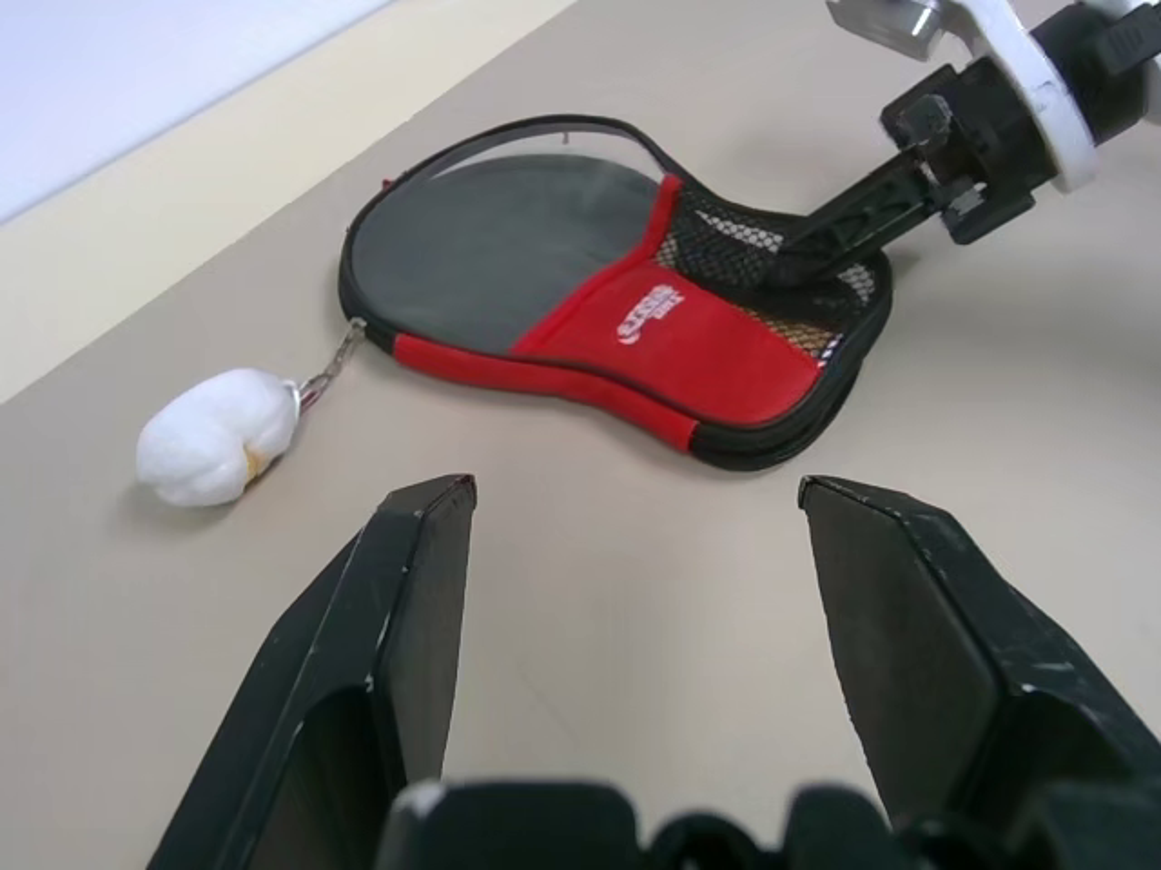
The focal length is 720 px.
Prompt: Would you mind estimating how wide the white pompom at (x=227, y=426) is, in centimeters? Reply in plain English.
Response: A gripper closing on the white pompom at (x=227, y=426) needs an opening of about 3.8 centimeters.

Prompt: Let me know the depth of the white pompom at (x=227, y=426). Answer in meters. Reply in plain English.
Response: The z-distance from the camera to the white pompom at (x=227, y=426) is 0.244 meters.

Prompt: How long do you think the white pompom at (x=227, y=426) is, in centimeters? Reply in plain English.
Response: The span of the white pompom at (x=227, y=426) along its longest direction is 5.7 centimeters.

